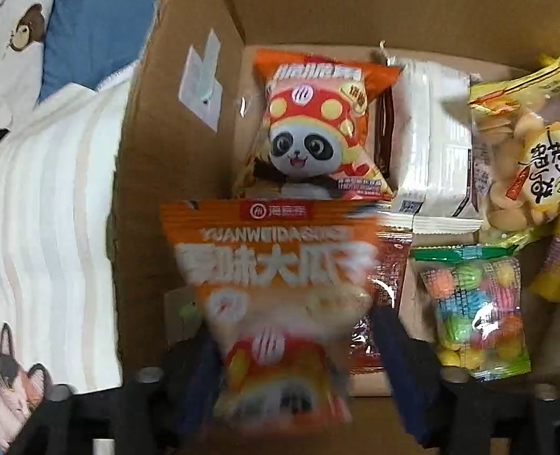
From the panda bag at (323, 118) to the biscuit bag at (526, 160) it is 11.8 centimeters.
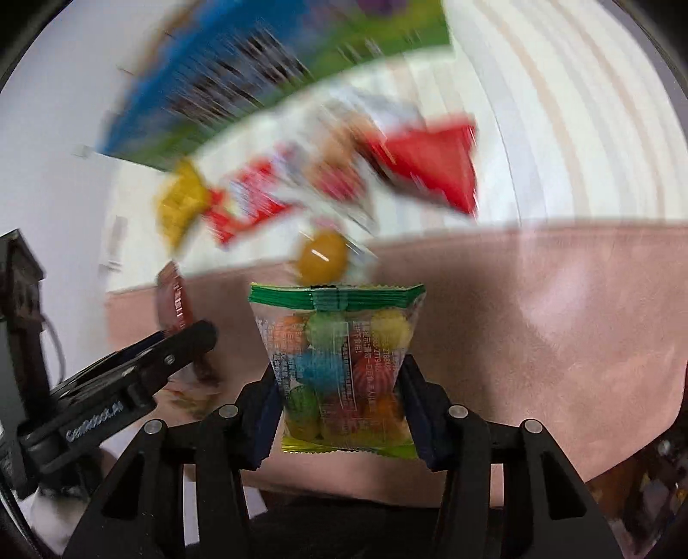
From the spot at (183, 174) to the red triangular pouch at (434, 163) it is 25.8 centimeters.
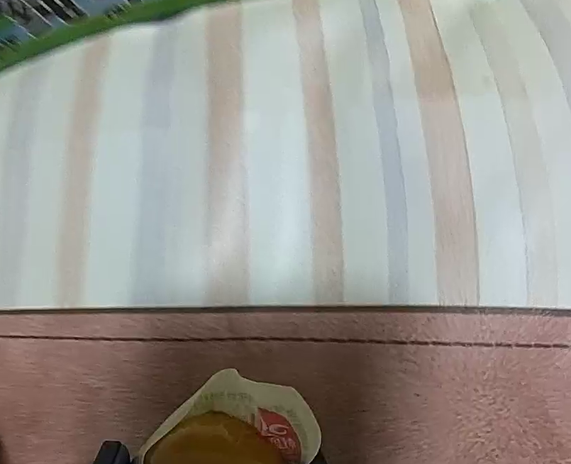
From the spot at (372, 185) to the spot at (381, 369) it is 6.3 centimeters.
